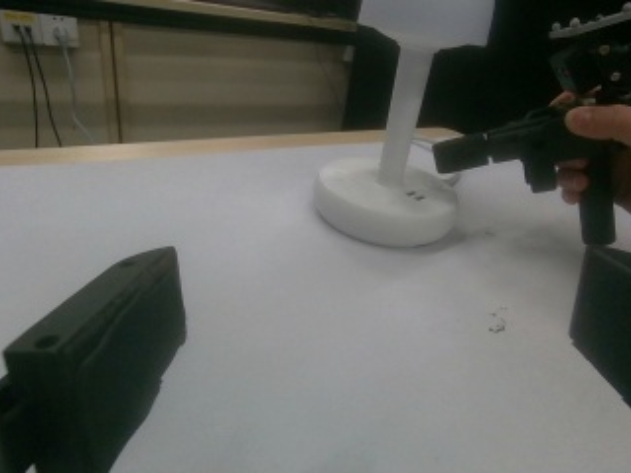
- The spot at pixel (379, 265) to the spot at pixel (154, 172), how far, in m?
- Estimated: 0.208m.
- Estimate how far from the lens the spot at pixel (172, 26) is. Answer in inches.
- The depth is 51.7in.
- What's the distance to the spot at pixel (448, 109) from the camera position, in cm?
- That's 114.7cm.
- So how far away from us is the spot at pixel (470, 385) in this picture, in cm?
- Depth: 20.5cm.
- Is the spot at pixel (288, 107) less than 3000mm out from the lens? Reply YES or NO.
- YES
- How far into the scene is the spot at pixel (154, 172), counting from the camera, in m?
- Maybe 0.368m.
